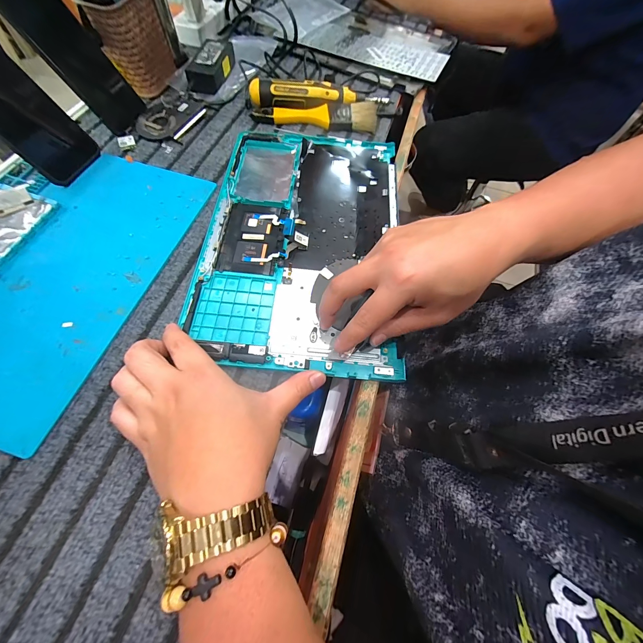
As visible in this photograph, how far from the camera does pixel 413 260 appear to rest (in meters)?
0.226

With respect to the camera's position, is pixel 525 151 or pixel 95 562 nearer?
pixel 95 562

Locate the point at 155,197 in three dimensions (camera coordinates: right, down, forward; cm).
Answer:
(-21.3, -15.9, 37.6)

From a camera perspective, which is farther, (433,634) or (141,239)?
(141,239)

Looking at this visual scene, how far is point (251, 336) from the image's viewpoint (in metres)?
0.298

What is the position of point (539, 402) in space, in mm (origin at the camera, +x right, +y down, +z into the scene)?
(160, 59, 216)

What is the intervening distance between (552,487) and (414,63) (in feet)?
2.225

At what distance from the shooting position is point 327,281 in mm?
330

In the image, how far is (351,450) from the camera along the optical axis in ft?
0.864

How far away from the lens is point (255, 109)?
467mm

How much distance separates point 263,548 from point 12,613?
194 mm

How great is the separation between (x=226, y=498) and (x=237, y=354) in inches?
5.25

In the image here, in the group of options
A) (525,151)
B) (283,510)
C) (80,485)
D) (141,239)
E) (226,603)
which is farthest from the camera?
(525,151)

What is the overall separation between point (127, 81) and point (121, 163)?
0.539 ft

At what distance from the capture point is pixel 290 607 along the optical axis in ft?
0.552

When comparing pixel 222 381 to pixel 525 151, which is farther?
pixel 525 151

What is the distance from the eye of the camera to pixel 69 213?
35.5 centimetres

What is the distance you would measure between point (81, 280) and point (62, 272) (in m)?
0.025

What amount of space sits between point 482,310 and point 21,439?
44.5 cm

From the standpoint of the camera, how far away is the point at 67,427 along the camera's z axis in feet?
0.842

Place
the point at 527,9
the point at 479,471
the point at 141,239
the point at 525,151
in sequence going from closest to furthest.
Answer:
the point at 479,471 < the point at 141,239 < the point at 527,9 < the point at 525,151

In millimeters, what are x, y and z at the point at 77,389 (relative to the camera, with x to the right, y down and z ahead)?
(-225, 63, 271)

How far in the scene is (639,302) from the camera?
194mm
